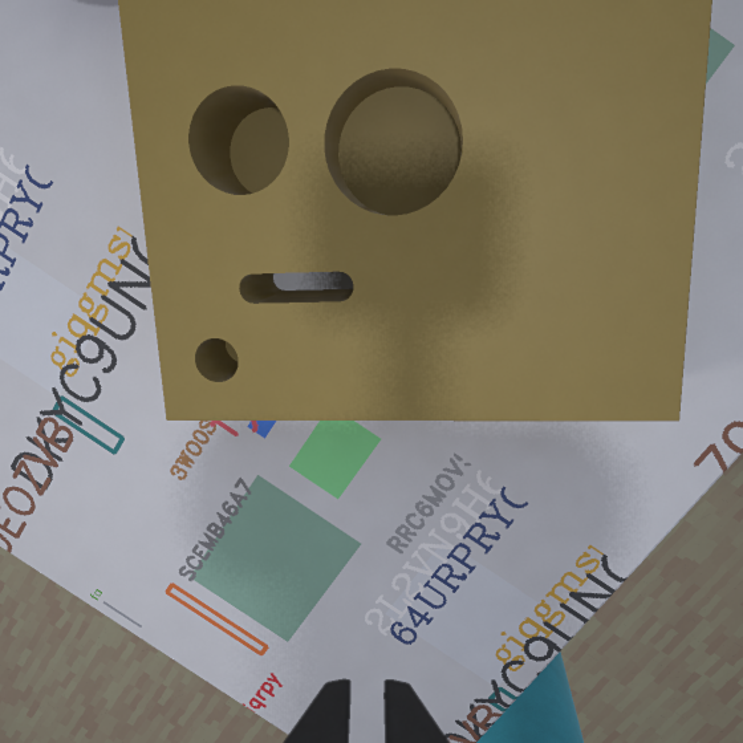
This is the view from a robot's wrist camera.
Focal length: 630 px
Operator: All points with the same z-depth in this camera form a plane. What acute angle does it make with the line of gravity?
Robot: 75 degrees
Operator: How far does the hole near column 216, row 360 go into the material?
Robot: 3.5 centimeters
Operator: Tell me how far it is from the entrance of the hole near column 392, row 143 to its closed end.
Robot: 3.0 centimeters
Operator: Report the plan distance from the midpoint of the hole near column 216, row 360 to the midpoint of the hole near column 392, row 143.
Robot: 10.6 centimeters
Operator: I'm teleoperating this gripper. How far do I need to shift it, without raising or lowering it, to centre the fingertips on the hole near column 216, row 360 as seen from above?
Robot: 8.2 centimeters
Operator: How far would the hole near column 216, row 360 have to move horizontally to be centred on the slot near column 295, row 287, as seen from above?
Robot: 4.4 centimeters
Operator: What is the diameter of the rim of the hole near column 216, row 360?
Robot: 1.8 centimeters
